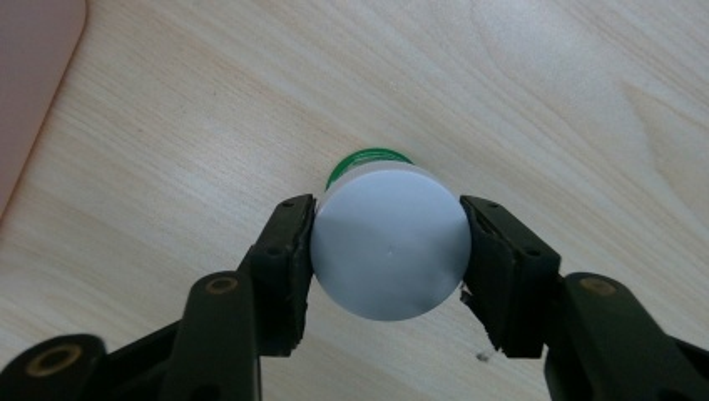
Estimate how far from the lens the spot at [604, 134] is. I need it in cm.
About 13.7 cm
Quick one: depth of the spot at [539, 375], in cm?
About 16.0 cm
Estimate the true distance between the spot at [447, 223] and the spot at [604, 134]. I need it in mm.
About 94 mm
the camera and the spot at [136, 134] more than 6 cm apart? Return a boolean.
True
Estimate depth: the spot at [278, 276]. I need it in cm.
About 7.2 cm
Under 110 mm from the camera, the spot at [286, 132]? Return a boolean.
False
